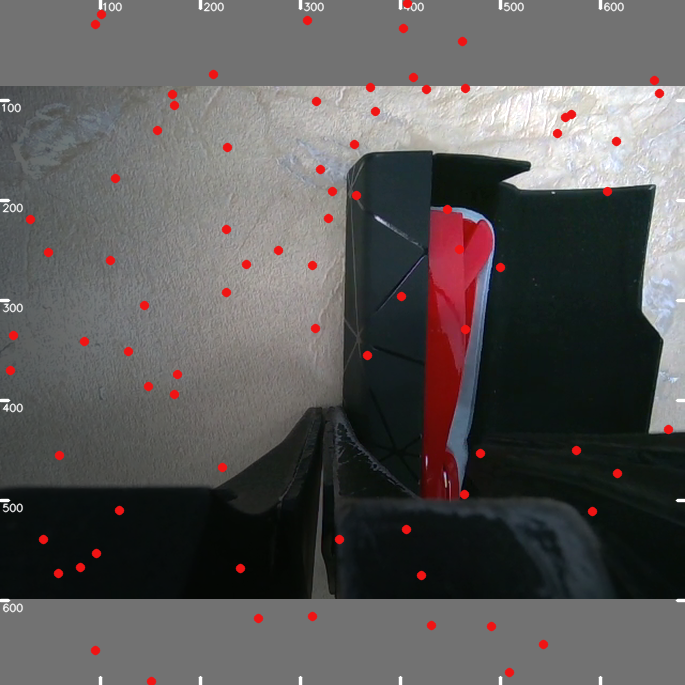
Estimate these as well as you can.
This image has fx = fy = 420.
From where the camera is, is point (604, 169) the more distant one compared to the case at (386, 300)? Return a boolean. True
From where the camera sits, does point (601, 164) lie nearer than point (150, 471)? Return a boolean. False
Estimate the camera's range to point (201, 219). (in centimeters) Approximately 13.2 cm
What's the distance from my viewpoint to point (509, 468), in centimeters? Approximately 11.8 cm
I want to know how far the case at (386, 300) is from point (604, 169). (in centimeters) Approximately 12.1 cm
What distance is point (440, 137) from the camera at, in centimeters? Approximately 14.8 cm
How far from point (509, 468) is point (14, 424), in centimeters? Approximately 14.9 cm
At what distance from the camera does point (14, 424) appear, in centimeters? Approximately 12.7 cm
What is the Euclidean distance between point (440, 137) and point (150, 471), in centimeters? Approximately 15.4 cm
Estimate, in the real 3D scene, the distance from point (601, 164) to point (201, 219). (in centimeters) Approximately 15.8 cm
